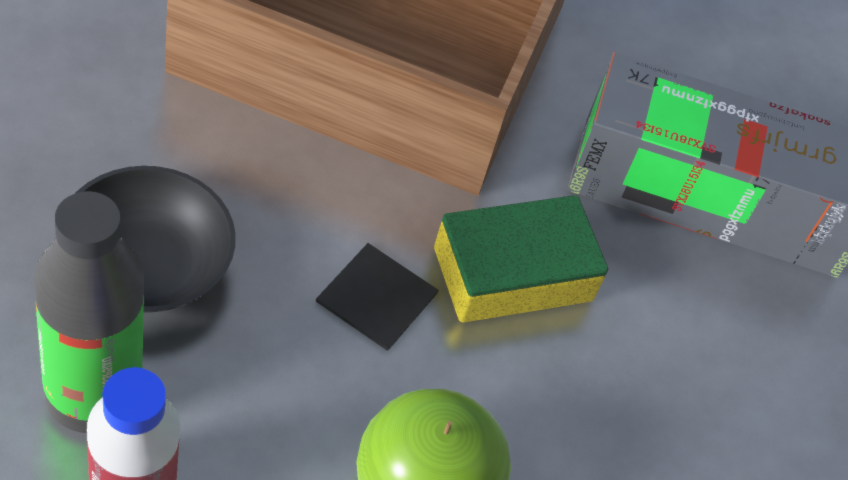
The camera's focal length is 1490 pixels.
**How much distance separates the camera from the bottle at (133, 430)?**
28.3 inches

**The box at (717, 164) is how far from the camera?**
36.1 inches

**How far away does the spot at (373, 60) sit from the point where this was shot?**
35.4 inches

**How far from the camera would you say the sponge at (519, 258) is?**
35.2 inches

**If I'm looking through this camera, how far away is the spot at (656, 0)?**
43.0 inches

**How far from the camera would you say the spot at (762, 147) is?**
36.6 inches

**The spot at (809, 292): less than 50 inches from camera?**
yes

